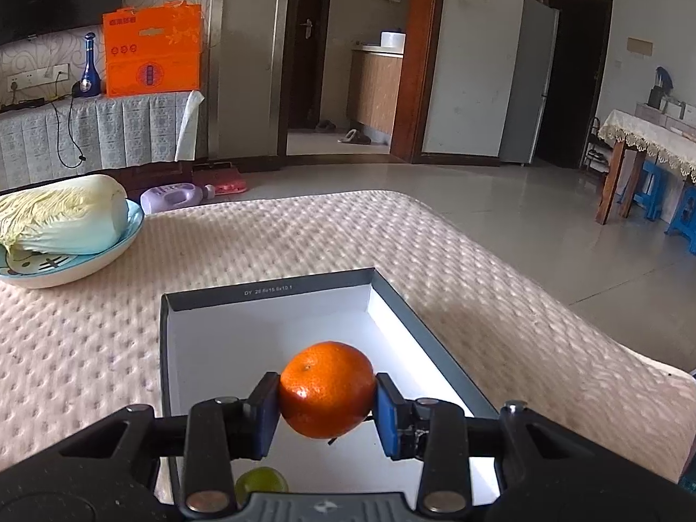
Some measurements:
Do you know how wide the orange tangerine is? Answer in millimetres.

36mm

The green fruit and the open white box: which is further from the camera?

the open white box

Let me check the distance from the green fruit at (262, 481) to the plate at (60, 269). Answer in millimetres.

276mm

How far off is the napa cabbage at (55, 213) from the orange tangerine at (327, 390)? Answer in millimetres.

361mm

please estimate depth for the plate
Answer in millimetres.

311mm

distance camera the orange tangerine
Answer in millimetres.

130mm

